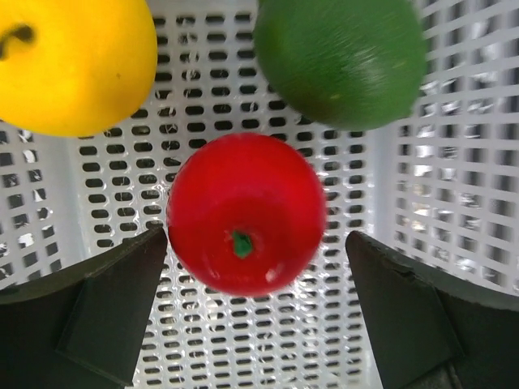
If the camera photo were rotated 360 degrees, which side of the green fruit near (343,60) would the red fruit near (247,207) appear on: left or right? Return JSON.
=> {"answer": "left"}
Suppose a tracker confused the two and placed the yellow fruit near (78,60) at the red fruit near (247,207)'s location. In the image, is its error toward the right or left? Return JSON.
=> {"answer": "right"}
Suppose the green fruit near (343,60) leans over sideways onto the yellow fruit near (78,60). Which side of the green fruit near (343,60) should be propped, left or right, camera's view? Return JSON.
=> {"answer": "left"}
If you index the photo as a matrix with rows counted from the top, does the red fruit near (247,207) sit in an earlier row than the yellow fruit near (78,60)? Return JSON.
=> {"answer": "no"}
